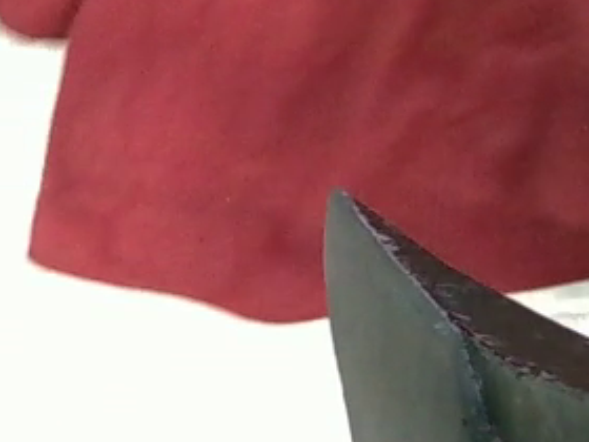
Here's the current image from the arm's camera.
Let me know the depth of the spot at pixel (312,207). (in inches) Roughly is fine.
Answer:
The spot at pixel (312,207) sits about 9 in away.
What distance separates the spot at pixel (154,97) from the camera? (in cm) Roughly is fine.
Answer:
Somewhere near 23 cm.
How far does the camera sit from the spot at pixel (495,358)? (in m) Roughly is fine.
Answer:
Close to 0.08 m.
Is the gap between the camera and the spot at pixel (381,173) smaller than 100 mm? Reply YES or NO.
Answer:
NO
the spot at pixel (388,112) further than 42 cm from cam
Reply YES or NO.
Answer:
NO
